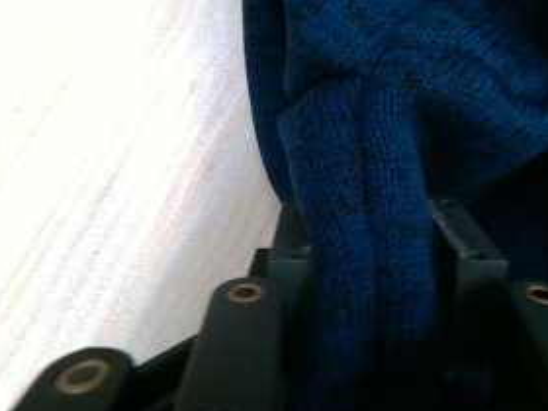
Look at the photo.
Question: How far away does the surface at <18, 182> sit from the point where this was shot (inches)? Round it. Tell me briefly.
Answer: Along the camera's viewing axis, the surface at <18, 182> is 5 inches out.

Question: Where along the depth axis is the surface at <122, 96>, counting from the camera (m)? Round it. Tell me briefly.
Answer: The camera sees the surface at <122, 96> at a depth of 0.14 meters.

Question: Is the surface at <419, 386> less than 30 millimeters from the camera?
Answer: no

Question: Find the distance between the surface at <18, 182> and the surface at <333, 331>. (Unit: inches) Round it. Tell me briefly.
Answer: Taking depth into account, the surface at <18, 182> and the surface at <333, 331> are 4 inches apart.

